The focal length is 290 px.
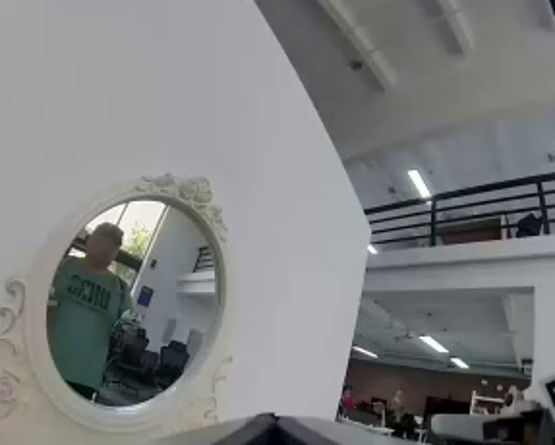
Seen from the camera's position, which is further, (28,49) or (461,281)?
(461,281)

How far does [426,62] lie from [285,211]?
16.546ft

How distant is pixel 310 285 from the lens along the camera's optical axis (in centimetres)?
116.7

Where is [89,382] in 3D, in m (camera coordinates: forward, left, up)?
(0.568, 0.465, -0.379)

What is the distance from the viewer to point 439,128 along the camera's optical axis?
4.53 metres

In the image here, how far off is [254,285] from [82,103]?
29.29 inches

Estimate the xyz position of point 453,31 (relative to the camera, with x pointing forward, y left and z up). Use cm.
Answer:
(403.7, -278.7, 314.5)

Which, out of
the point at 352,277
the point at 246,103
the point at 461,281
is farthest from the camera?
the point at 461,281

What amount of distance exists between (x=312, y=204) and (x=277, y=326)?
0.54m

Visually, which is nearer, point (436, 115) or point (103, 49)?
point (103, 49)

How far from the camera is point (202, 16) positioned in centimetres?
102.0

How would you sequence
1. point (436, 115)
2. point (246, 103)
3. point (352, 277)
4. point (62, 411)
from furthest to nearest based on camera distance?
point (436, 115) > point (352, 277) > point (246, 103) > point (62, 411)

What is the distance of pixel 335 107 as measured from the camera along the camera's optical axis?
5.57 metres

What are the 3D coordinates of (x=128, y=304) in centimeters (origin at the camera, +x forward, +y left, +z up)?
(69.1, 39.3, -20.7)

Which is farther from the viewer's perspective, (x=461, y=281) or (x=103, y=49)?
(x=461, y=281)

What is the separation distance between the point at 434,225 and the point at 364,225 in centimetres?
223.9

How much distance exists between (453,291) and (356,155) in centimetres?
324.0

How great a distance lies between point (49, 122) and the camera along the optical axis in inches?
23.83

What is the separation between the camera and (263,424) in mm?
88

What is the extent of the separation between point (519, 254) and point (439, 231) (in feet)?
3.53

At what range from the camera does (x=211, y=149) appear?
0.93m

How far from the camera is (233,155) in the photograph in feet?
3.27

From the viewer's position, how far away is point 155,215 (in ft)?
2.61
